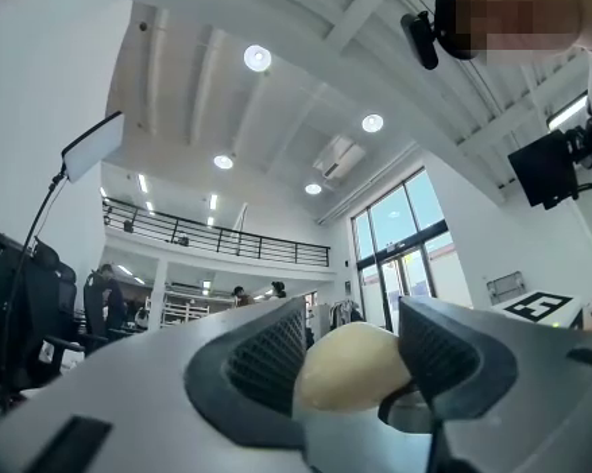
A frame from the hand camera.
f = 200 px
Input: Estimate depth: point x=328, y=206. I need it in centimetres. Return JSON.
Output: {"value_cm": 702}
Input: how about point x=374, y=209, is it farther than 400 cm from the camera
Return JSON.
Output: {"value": true}
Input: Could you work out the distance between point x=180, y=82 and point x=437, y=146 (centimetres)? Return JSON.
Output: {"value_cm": 613}
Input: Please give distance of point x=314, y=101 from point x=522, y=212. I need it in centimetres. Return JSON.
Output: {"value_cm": 497}
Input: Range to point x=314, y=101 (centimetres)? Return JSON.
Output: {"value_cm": 419}
